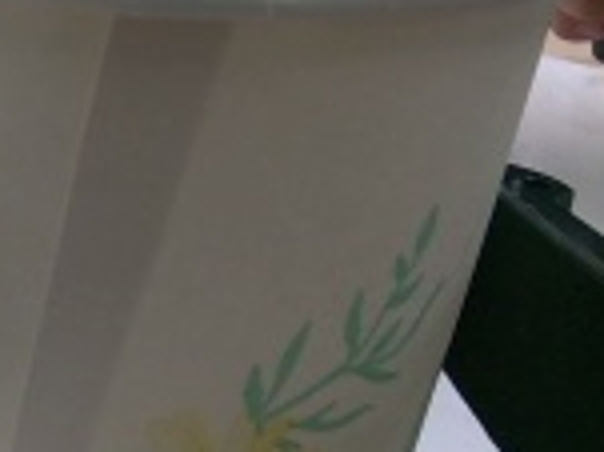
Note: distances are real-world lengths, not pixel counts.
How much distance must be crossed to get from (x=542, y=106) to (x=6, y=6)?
1.389ft

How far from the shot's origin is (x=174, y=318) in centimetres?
6.9

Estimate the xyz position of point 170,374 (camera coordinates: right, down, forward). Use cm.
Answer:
(-1.1, 1.2, 7.2)

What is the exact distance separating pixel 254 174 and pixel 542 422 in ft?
0.146

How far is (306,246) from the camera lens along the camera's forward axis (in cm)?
6.8

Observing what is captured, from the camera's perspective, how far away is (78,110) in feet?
0.196

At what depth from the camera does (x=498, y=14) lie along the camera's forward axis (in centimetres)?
6.6

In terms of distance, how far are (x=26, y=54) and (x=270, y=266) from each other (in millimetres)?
24

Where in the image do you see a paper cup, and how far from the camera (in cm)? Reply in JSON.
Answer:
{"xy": [206, 266], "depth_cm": 6.7}

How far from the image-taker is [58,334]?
70 millimetres

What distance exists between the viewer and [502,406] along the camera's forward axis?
97 millimetres

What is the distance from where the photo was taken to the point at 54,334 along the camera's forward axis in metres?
0.070

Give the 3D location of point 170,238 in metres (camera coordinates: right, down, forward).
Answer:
(-0.010, 0.001, 0.065)

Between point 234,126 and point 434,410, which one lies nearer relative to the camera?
point 234,126

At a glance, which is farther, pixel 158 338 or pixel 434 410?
pixel 434 410

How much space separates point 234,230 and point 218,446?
0.071ft

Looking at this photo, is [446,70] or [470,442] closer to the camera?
[446,70]

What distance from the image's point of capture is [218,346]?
71 mm
